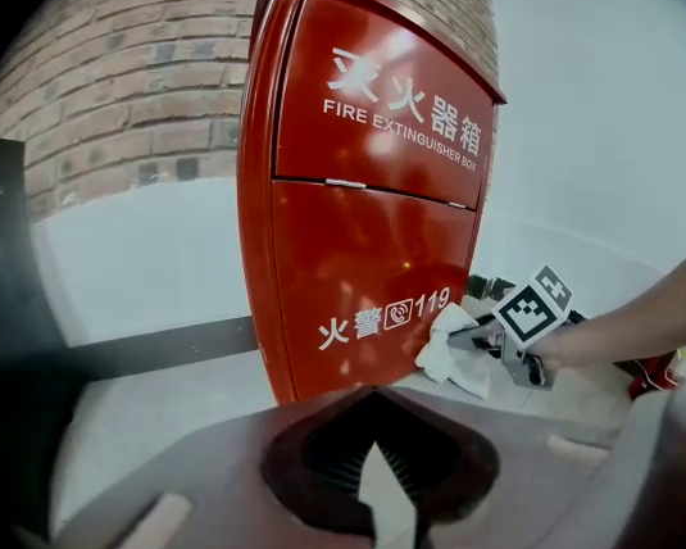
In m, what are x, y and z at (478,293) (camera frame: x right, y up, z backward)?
(0.540, -0.068, -0.656)

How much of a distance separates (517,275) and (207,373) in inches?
39.12

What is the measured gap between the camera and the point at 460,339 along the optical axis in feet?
0.853

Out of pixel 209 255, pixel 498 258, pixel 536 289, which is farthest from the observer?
pixel 498 258

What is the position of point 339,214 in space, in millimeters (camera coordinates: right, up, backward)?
(-4, 52, -166)

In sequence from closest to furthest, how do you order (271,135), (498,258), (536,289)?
(271,135), (536,289), (498,258)

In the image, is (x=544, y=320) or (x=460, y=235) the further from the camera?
(x=460, y=235)

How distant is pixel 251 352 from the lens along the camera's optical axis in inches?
15.01

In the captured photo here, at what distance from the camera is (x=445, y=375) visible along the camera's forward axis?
11.73 inches

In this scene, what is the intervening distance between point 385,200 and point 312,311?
5.03 inches

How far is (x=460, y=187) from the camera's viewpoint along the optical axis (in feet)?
0.727

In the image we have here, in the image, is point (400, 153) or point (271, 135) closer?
point (271, 135)

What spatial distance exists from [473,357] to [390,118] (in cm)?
36.5

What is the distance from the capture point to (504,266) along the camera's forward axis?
61.7 centimetres

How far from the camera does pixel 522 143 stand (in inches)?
19.15

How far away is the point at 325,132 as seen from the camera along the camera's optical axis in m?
0.137

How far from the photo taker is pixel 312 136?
0.135m

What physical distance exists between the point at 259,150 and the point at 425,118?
16.6cm

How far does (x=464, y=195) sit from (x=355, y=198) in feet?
0.569

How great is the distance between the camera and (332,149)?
0.474ft

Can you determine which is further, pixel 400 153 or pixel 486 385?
pixel 486 385

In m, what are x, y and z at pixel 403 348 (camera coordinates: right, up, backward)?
(0.091, -0.114, -0.273)

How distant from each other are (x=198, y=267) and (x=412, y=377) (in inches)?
17.70
